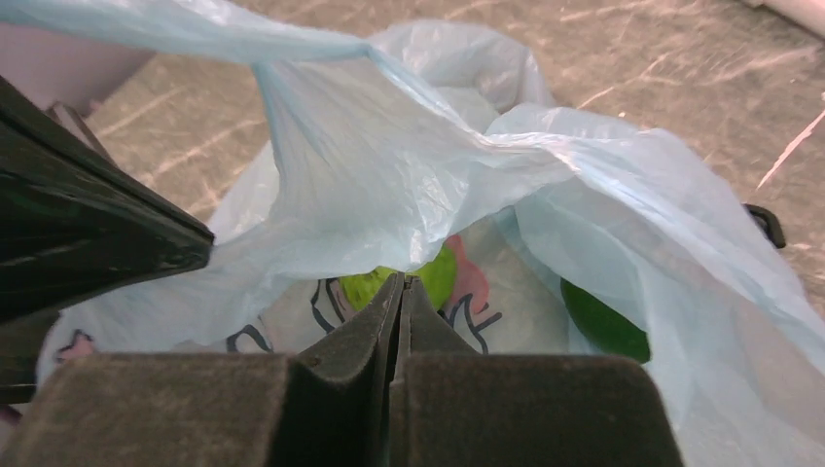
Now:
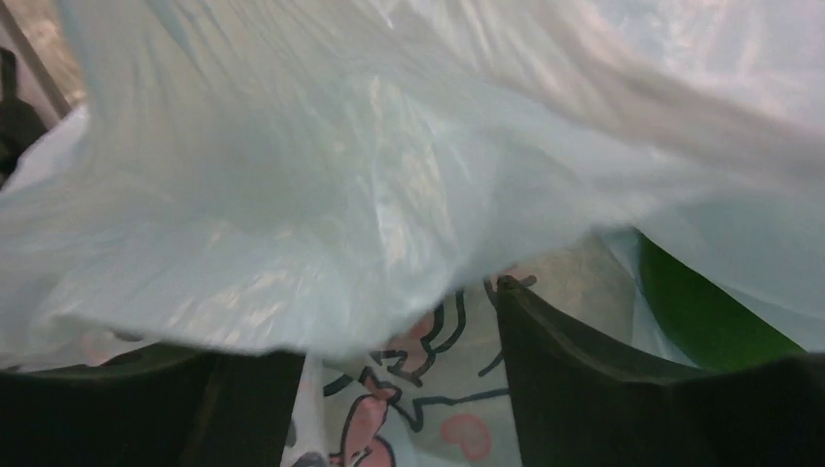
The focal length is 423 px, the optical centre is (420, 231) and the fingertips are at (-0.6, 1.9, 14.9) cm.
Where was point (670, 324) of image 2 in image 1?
[584, 327]
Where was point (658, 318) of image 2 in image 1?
[578, 325]
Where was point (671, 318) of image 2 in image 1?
[583, 322]
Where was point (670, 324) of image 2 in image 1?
[584, 327]
